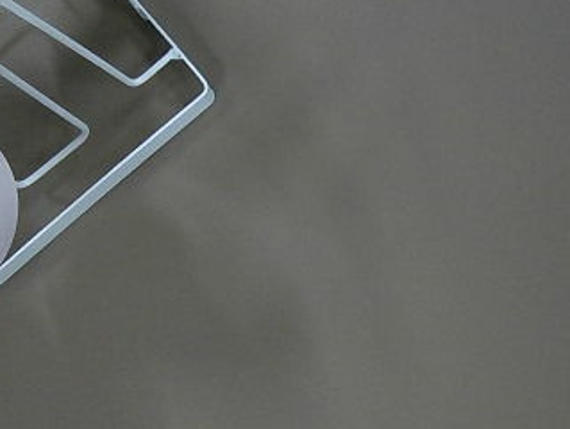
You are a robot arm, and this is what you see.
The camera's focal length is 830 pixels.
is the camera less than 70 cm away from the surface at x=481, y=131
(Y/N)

Y

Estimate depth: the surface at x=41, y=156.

roughly 41.2 cm

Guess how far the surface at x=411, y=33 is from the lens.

roughly 39.9 cm

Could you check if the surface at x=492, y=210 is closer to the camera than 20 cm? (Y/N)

N

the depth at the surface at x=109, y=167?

roughly 40.6 cm

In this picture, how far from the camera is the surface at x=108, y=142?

roughly 40.9 cm

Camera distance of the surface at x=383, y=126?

roughly 39.3 cm

